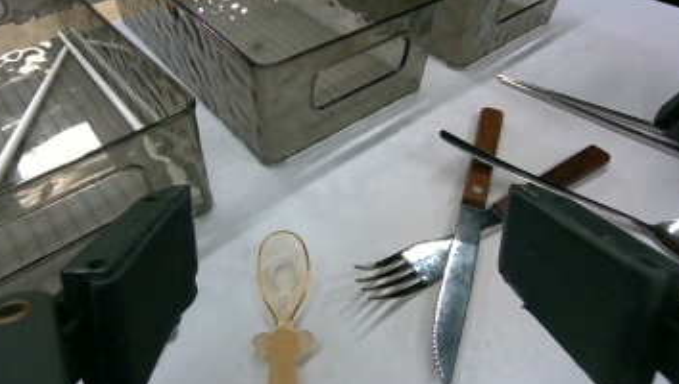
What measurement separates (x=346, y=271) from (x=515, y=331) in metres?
0.087

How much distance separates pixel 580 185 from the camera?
0.903ft

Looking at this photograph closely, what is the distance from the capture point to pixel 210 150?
0.903 ft

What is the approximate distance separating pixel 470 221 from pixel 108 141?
239 millimetres

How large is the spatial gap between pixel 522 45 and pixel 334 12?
177 mm

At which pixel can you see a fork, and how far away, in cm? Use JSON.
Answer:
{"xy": [409, 265], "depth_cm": 22.6}

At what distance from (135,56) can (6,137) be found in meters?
0.131

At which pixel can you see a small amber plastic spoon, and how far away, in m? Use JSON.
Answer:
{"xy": [282, 288], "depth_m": 0.214}

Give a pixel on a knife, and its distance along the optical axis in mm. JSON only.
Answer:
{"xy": [465, 254], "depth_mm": 228}

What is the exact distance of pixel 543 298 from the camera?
0.279ft

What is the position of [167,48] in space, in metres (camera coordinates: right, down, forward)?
(-0.134, -0.111, 0.311)

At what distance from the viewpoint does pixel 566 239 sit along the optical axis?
0.078m

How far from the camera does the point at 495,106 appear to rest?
1.068ft

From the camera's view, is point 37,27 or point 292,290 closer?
point 292,290

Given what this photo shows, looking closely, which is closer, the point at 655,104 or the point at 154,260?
the point at 154,260

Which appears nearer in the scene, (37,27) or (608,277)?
(608,277)

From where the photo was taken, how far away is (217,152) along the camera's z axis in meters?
0.275

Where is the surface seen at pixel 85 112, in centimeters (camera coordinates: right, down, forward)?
(-18.5, -5.8, 28.9)

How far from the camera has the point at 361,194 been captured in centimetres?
25.9

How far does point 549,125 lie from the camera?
12.36 inches
